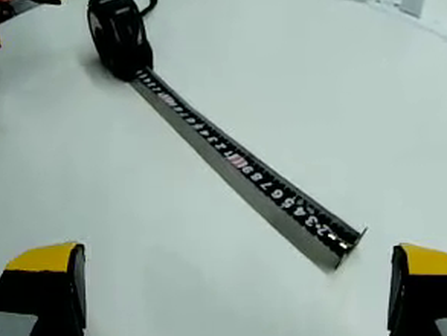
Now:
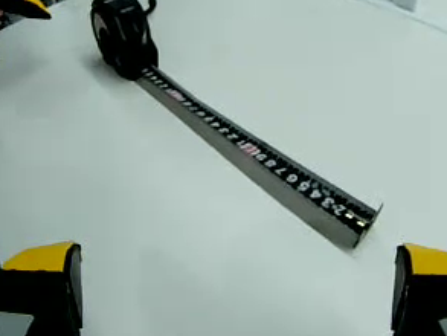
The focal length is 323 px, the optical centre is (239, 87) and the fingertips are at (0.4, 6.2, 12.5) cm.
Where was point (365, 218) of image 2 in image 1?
[348, 241]
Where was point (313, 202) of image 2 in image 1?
[296, 220]
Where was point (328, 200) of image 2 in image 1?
[312, 219]
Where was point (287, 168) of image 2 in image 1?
[273, 183]
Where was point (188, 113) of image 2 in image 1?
[178, 119]
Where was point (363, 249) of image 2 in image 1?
[346, 270]
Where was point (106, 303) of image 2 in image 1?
[105, 304]
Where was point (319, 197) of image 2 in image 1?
[303, 215]
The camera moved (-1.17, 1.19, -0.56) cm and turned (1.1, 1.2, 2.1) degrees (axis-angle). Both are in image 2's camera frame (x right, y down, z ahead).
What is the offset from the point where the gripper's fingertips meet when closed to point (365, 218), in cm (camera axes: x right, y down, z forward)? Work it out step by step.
Match in image 1: (348, 241)
Lens distortion: too large to triangulate
Estimated depth ≈ 17.3 cm
Right of the camera ≈ 7.6 cm
Down from the camera ≈ 7.9 cm
From the fingertips = (right, down, depth) − fingertips = (7.6, 7.9, 17.3) − (0.4, 6.2, 12.5) = (7.2, 1.7, 4.8) cm
Would closing now pinch that exact spot? no
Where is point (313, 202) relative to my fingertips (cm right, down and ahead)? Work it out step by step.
Match in image 1: (296, 220)
Lens distortion: too large to triangulate
Estimated depth ≈ 18.9 cm
Right of the camera ≈ 4.6 cm
Down from the camera ≈ 7.2 cm
From the fingertips = (right, down, depth) − fingertips = (4.6, 7.2, 18.9) − (0.4, 6.2, 12.5) = (4.2, 1.0, 6.4) cm
Would closing now pinch that exact spot? no
